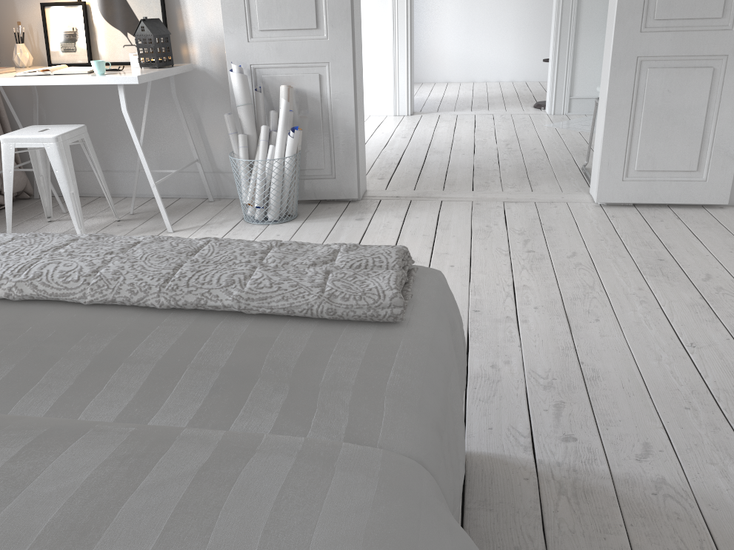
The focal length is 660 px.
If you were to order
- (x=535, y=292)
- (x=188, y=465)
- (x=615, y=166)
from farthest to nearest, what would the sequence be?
(x=615, y=166) → (x=535, y=292) → (x=188, y=465)

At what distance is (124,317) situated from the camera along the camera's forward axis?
116cm

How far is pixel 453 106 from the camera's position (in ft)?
23.1

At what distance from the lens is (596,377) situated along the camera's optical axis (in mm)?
1963

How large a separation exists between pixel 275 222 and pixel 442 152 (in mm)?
1926

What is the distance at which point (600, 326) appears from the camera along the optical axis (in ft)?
7.44

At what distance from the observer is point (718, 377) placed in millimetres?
1947

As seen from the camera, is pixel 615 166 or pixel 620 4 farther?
pixel 615 166

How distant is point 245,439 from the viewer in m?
0.81

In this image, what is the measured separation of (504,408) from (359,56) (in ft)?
7.94

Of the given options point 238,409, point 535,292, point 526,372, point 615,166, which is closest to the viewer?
point 238,409

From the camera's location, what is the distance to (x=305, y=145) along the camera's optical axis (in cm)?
363

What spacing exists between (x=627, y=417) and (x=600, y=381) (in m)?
0.18

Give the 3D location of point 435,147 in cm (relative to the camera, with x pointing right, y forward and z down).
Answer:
(54, 510, -99)

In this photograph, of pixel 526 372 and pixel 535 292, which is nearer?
pixel 526 372

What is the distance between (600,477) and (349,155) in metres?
2.48

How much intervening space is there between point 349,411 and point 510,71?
872 centimetres

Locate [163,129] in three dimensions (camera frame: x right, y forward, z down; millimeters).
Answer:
(-1188, 3830, -847)

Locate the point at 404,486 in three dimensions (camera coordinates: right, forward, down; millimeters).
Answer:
(44, 778, 251)

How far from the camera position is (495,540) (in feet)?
4.56

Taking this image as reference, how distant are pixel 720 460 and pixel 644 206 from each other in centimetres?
218

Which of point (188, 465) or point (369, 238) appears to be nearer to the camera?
point (188, 465)

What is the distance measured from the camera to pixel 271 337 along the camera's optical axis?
1.10 meters
